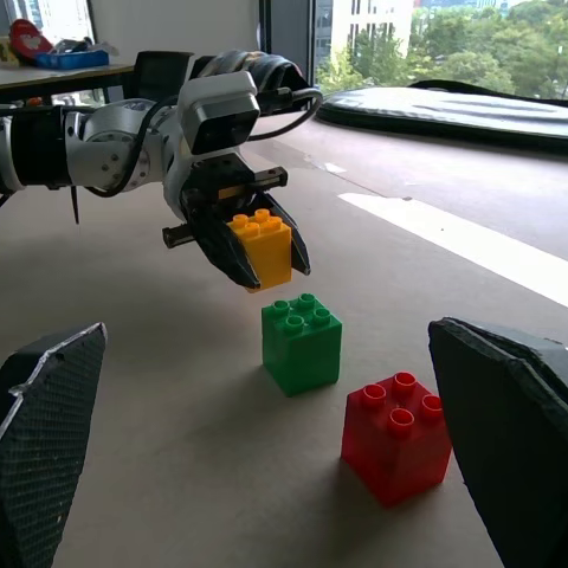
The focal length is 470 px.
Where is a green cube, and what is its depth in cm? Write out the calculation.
Pixel: (299, 328)
Opposite edges: (300, 295), (304, 391)
Size in pixels = √((304 - 300)² + (391 - 295)²) = 96 px
True size ≈ 5.0 cm
Depth = focal length · true size / size in pixels = 470 · 5.0 / 96 = 24.5 cm
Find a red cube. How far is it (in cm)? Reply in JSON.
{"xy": [397, 444], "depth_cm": 17.0}
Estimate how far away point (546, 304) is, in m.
0.29
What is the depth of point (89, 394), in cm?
9.1
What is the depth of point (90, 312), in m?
0.32
